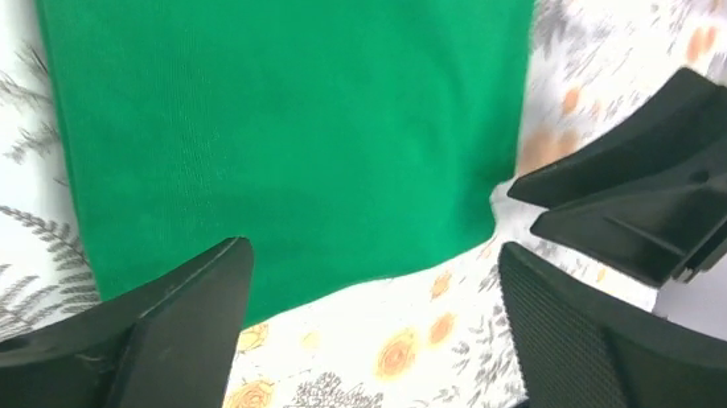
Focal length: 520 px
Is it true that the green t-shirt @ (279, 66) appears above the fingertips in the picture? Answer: yes
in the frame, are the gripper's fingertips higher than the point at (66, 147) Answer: no
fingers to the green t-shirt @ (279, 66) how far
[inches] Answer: 3.6 inches
